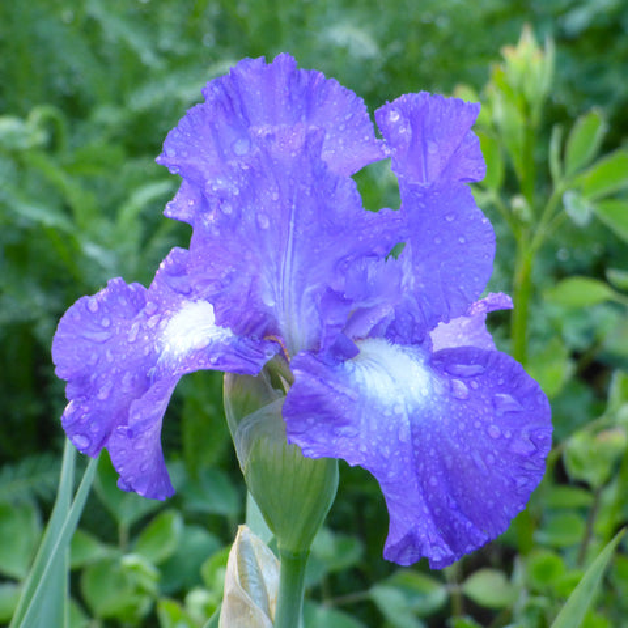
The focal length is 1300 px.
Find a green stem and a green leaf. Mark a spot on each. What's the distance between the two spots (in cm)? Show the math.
Green stem: pixel (521, 301), depth ~ 53.0 cm
Green leaf: pixel (121, 588), depth ~ 54.2 cm
Offset in the image plane ~ 20.3 cm
Depth offset = 54.2 - 53.0 = 1.2 cm
Distance = sqrt(offset in the image plane**2 + depth offset**2) = sqrt(20.3**2 + 1.2**2) = 20.3 cm
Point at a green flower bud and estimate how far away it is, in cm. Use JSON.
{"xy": [278, 461], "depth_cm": 32.3}
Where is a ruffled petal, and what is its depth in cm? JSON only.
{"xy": [428, 438], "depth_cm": 30.1}
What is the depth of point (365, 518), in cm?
70.5
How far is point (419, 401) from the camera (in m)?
0.306
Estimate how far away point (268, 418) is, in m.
0.328
